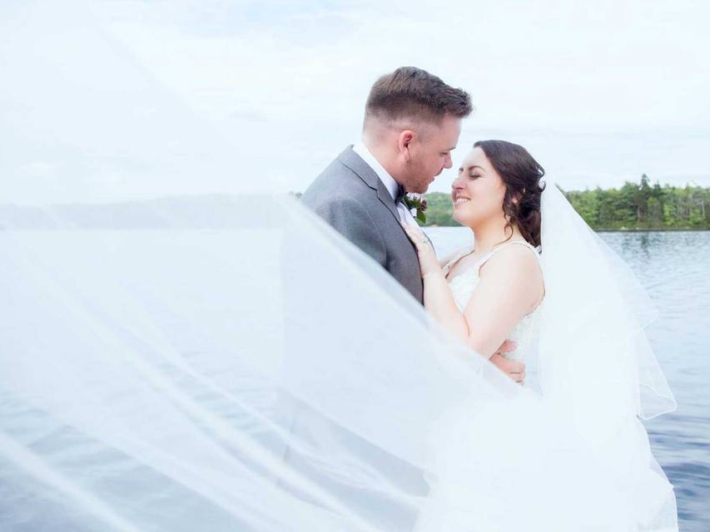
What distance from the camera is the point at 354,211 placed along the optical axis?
115 inches

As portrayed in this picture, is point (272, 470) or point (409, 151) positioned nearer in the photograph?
point (272, 470)

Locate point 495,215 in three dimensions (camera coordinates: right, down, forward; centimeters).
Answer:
(65, -23, 393)

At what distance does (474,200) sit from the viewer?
392cm

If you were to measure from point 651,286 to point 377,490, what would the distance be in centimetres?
3030

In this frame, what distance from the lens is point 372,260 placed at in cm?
258

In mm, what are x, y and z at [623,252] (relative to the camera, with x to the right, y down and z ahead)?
(17172, -884, 54338)

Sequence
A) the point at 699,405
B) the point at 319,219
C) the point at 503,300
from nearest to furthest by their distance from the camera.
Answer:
the point at 319,219, the point at 503,300, the point at 699,405

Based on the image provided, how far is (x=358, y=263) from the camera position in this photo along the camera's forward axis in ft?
8.24

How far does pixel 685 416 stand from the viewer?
39.4 ft

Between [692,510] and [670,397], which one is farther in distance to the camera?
[692,510]

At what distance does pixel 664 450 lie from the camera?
1038cm

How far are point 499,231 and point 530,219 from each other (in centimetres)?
16

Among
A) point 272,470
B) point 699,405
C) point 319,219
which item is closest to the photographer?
point 272,470

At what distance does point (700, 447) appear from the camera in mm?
10428

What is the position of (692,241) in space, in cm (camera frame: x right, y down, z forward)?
(2895, -211, 7267)

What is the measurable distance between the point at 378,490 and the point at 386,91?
1.57 meters

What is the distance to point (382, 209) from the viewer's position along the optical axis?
305cm

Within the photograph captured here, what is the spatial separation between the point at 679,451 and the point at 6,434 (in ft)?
32.3

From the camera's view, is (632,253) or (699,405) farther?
(632,253)

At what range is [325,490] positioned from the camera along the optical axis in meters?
2.20

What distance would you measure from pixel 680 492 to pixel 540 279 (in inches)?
235

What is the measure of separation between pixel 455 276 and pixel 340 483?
1.88 metres
